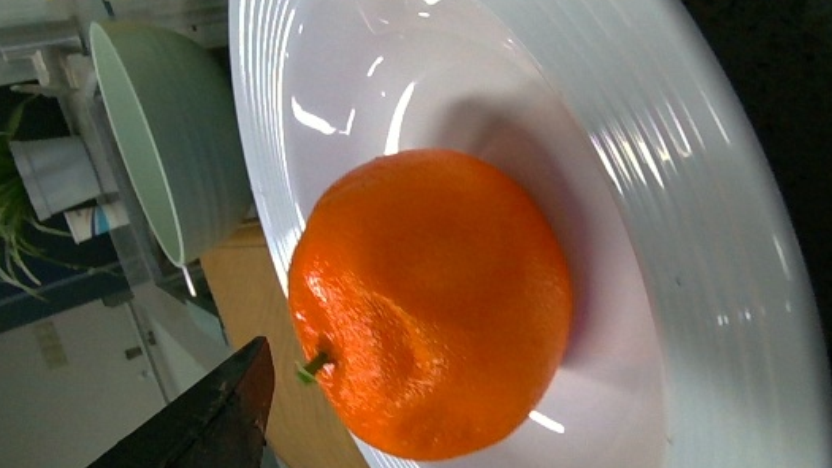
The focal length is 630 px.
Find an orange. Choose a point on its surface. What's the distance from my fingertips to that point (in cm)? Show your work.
Where the fingertips would meet: at (516, 354), depth ~ 10.0 cm
Orange: at (431, 284), depth ~ 12.6 cm
Forward = object depth - fingertip depth = 12.6 - 10.0 = 2.6 cm
Right of the fingertips ~ -1.5 cm
Down from the fingertips ~ -0.8 cm
Straight-line distance = sqrt(forward**2 + right**2 + down**2) = sqrt(2.6**2 + (-1.5)**2 + (-0.8)**2) = 3.1 cm
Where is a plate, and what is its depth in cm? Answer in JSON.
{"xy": [704, 372], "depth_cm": 9.2}
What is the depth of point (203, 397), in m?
0.082
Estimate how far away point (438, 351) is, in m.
0.125
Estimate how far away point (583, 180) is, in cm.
14.0
